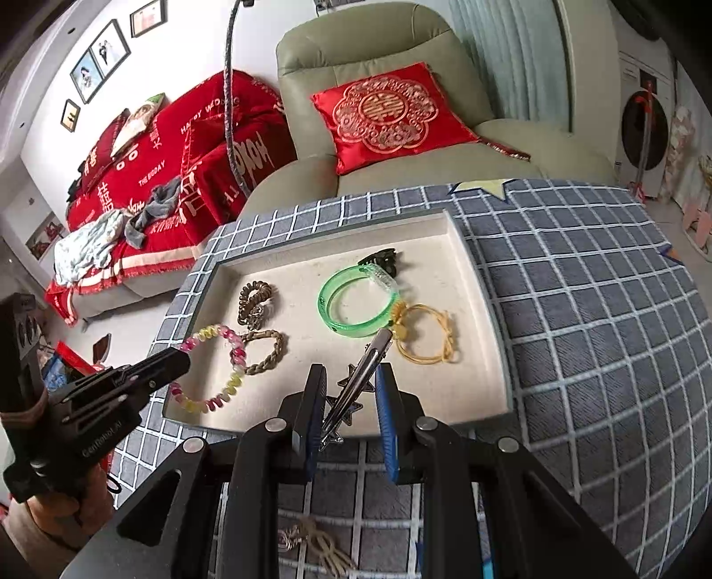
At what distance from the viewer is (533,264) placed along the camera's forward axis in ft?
0.750

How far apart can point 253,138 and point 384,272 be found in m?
1.042

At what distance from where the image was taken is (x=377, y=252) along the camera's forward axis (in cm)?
26.9

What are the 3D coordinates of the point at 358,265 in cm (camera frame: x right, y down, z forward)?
(1.0, -3.8, 27.1)

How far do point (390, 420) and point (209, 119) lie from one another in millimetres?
1196

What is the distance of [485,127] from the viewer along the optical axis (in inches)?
26.39

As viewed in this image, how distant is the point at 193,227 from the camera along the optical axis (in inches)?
31.25

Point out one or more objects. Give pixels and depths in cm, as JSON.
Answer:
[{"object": "checked cloth", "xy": [578, 312], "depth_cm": 18.2}]

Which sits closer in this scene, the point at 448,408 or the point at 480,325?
the point at 448,408

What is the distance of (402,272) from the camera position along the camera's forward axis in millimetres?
268

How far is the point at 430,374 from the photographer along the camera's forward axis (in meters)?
0.198

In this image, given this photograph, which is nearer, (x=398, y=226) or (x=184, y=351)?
(x=184, y=351)

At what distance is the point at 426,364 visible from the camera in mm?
203

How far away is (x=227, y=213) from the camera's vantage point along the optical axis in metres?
0.787

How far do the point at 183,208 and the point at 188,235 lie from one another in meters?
0.105

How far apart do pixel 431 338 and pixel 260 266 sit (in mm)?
225

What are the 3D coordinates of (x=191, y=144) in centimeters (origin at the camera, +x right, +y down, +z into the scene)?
(-57.9, -58.5, 76.1)

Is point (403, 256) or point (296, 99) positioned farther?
point (296, 99)
